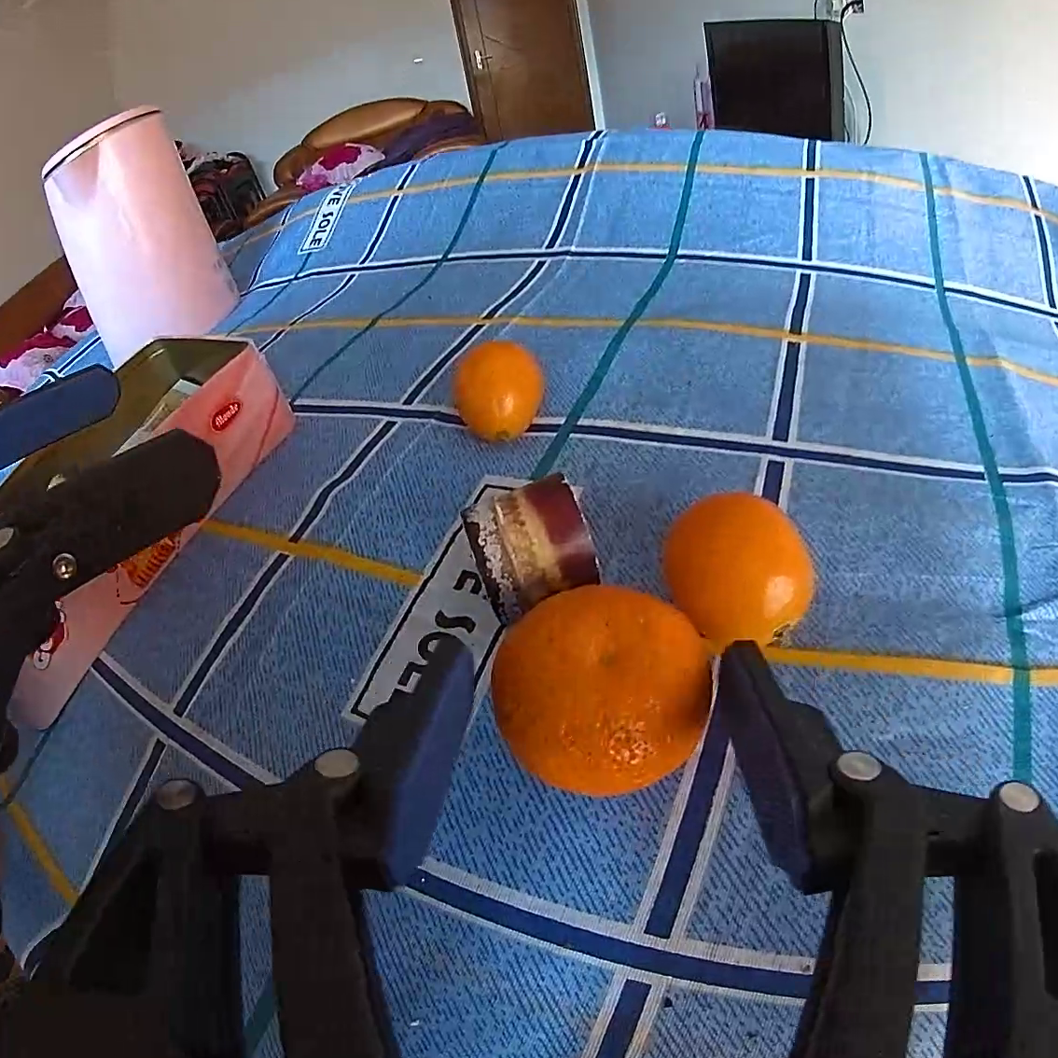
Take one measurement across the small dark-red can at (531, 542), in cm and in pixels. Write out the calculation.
Physical size ≈ 2.9 cm
Endpoints: (476, 564), (586, 522)
Size in pixels = √((586 - 476)² + (564 - 522)²) = 118 px
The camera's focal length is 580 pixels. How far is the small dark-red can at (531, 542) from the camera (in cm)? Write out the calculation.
Distance from the camera = focal length × physical size / size in pixels = 580 × 2.9 / 118 = 14.3 cm
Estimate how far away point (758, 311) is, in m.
0.258
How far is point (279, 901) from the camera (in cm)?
4.5
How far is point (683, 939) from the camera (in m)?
0.093
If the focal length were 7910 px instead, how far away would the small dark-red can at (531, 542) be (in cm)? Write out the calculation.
Distance from the camera = focal length × physical size / size in pixels = 7910 × 2.9 / 118 = 194.4 cm
